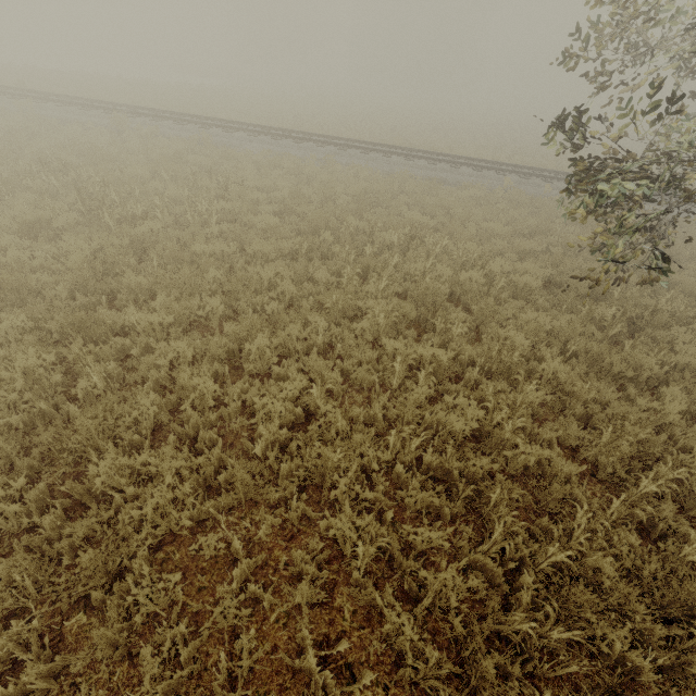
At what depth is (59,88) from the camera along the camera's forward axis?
22828 mm

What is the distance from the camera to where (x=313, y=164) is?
48.3 feet

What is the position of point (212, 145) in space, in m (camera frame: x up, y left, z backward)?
(9.07, 6.05, -15.56)

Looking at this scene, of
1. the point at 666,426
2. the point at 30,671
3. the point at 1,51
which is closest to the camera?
the point at 30,671

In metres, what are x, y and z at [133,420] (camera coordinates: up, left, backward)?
(-0.92, 2.74, -4.43)

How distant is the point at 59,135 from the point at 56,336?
13.7 m

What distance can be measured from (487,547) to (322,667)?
79.6 inches

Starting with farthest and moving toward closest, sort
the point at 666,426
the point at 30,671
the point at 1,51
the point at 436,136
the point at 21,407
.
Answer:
the point at 1,51 → the point at 436,136 → the point at 666,426 → the point at 21,407 → the point at 30,671

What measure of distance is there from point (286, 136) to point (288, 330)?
49.6 ft

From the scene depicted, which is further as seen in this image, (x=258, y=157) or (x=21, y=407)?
(x=258, y=157)

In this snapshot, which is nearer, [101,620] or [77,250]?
[101,620]

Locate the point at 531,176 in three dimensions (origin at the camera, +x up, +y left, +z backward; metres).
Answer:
(8.04, -8.60, -16.33)

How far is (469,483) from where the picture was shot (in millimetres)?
3889

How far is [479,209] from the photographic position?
1259 cm

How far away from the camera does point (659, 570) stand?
11.4 feet

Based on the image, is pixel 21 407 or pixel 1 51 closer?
pixel 21 407

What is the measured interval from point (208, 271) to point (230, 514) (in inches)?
200

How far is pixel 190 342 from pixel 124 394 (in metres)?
1.38

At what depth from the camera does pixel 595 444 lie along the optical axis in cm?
498

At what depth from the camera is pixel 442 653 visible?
3219 mm

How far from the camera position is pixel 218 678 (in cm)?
280
